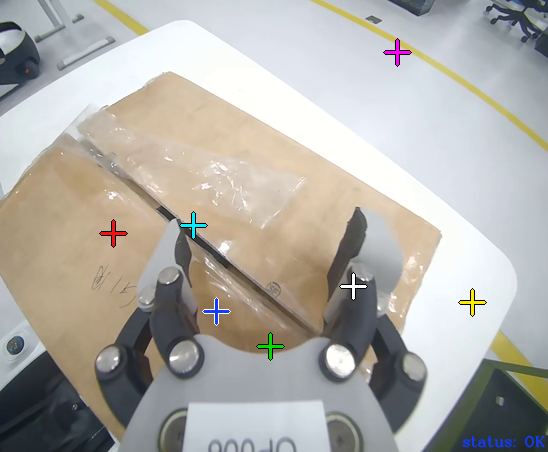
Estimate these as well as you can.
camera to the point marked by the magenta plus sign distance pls 147.5 centimeters
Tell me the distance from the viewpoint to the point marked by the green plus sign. 12.5 centimeters
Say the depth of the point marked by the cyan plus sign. 15.3 centimeters
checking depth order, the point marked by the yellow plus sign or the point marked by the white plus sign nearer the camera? the point marked by the white plus sign
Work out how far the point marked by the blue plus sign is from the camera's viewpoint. 13.1 centimeters
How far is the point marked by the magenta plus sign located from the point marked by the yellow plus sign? 200.2 centimeters
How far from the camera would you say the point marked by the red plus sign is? 14.8 centimeters
